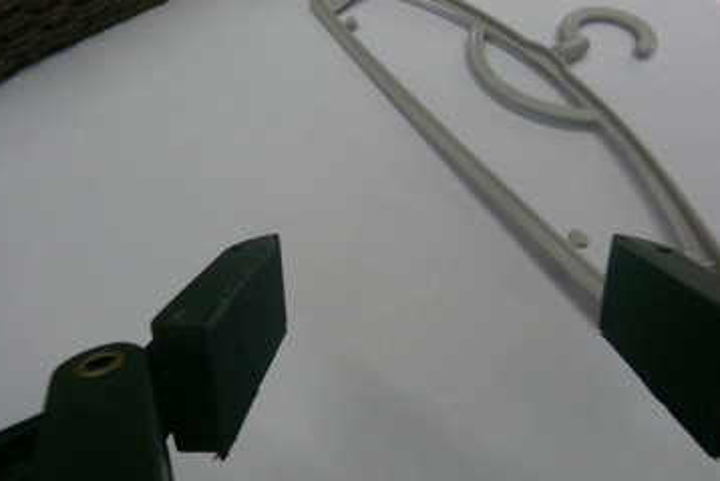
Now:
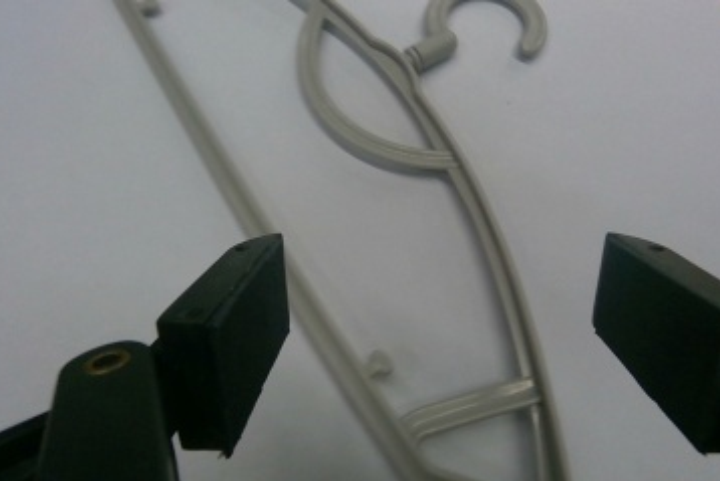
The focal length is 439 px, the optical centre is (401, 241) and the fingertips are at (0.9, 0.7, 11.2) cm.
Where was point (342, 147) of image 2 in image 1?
[511, 111]
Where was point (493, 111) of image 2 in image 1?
[625, 89]
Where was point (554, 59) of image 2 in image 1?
[662, 58]
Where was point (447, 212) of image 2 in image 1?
[601, 152]
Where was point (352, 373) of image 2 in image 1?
[558, 244]
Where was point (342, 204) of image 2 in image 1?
[520, 144]
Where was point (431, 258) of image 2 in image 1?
[597, 179]
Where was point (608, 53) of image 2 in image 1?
[706, 54]
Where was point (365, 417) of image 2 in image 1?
[573, 280]
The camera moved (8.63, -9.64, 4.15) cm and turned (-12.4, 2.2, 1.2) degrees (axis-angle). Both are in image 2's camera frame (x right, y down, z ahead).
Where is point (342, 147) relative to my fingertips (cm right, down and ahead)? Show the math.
Same point in image 1: (511, 111)
Lens distortion: small
With the camera's turn undone = (511, 111) rotated by (12.4, -2.2, -1.2) degrees = (499, -2)
Shift in x = 499 − 342 = 157 px
Pixels from centre = 499 − 401 = 98 px
Depth = (focal length × move right − pixels from centre × move ahead) / shift = (439 × 8.63 − 98 × 4.15) / 157 = (3788.57 − 406.7) / 157 = 3381.87 / 157 = 21.5 cm
Right of the camera = (x − centre x) × depth / focal length = (342 − 401) × 21.5 / 439 = -2.9 cm
Down from the camera = (y − centre y) × depth / focal length = (147 − 241) × 21.5 / 439 = -4.6 cm
From the fingertips = (right, down, depth) − fingertips = (-2.9, -4.6, 21.5) − (0.9, 0.7, 11.2) = (-3.8, -5.3, 10.3) cm
Would the fingertips close on that exact spot? no
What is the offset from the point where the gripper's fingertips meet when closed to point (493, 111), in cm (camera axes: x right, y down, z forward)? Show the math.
Same point in image 1: (625, 89)
Lens distortion: small
With the camera's turn undone = (625, 89) rotated by (12.4, -2.2, -1.2) degrees = (622, -29)
Shift in y = -29 − 111 = -140 px
Pixels from centre = -29 − 241 = -270 px
Depth = (focal length × move down − pixels from centre × move ahead) / shift = (439 × (-9.64) − (-270) × 4.15) / (-140) = (-4231.96 − (-1120.5)) / (-140) = -3111.46 / (-140) = 22.2 cm
Right of the camera = (x − centre x) × depth / focal length = (493 − 401) × 22.2 / 439 = 4.7 cm
Down from the camera = (y − centre y) × depth / focal length = (111 − 241) × 22.2 / 439 = -6.6 cm
From the fingertips = (right, down, depth) − fingertips = (4.7, -6.6, 22.2) − (0.9, 0.7, 11.2) = (3.8, -7.3, 11.0) cm
Would the fingertips close on that exact spot? no
